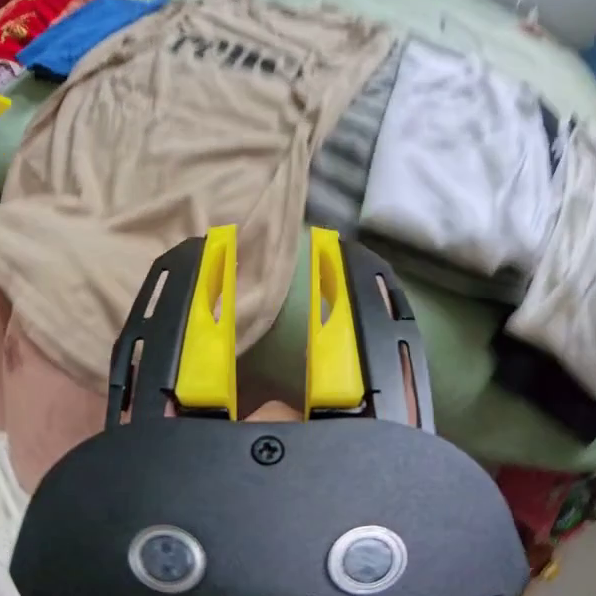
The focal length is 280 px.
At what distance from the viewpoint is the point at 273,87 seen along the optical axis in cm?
28.7

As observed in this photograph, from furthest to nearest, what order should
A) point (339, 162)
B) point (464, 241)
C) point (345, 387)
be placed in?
point (339, 162) > point (464, 241) > point (345, 387)

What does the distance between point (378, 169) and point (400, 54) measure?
0.224 m

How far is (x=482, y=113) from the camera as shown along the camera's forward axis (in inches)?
8.87

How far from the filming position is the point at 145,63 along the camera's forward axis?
272 millimetres

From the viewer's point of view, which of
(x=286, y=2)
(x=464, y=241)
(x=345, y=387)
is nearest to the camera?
(x=345, y=387)

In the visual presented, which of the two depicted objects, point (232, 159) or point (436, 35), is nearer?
point (232, 159)

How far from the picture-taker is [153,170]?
248 mm

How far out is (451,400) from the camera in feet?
0.776

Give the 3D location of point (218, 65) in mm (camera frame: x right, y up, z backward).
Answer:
(-108, 315, -283)

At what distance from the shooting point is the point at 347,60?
306 millimetres

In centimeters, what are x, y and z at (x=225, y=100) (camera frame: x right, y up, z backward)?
(-8.9, 23.9, -27.5)

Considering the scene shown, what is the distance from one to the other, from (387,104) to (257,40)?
24.9 cm

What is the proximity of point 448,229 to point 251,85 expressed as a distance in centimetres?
29.4

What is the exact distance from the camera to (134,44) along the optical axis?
28.1cm

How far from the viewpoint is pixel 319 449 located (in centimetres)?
5.2

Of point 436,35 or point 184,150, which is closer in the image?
point 184,150

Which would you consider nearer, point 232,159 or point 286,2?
point 232,159

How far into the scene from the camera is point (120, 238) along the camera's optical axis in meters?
0.241

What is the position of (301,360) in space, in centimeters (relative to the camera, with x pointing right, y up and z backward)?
(0.4, -5.7, -25.3)

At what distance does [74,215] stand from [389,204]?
1.081ft

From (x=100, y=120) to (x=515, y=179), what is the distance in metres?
0.482

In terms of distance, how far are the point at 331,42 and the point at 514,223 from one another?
1.272 ft
